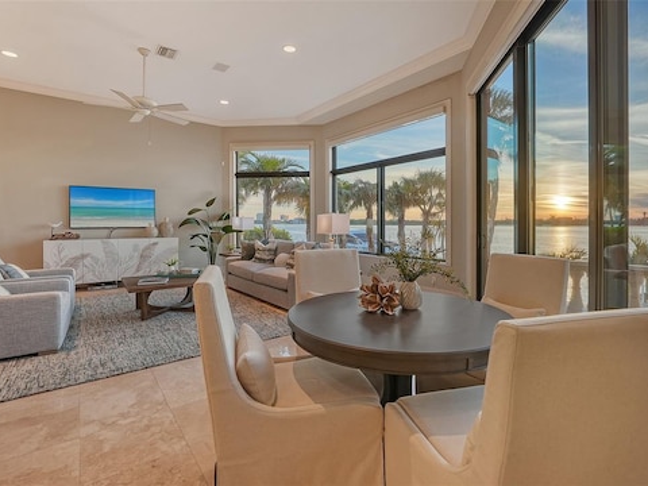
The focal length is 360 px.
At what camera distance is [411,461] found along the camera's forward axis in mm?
1073

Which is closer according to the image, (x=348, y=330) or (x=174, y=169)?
(x=348, y=330)

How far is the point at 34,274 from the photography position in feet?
15.2

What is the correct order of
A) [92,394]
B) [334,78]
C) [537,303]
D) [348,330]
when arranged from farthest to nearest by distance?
[334,78]
[92,394]
[537,303]
[348,330]

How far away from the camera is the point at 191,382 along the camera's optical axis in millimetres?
2565

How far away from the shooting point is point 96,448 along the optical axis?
1864 mm

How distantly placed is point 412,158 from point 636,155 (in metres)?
3.75

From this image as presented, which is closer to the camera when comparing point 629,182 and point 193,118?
point 629,182

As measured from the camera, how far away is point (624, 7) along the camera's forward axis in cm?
155

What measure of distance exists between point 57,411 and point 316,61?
4.15 m

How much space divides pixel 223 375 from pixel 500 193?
118 inches

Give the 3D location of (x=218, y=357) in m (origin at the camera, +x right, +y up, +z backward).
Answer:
(-0.35, -0.38, -1.22)

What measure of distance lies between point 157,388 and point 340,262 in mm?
1506

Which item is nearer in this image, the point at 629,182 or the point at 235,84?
the point at 629,182

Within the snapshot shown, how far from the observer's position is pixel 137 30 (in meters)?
3.83

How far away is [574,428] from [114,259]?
21.5 ft

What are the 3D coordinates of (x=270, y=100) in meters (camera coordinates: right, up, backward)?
(-0.84, 2.31, -5.86)

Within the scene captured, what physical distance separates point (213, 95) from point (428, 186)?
141 inches

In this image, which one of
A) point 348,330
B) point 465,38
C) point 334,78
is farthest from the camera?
point 334,78

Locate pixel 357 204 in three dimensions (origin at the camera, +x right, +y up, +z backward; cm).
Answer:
(61, 68, -626)

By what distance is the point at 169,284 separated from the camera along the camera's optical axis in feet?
13.7

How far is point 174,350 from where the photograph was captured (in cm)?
318

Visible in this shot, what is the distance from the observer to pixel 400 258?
176 centimetres
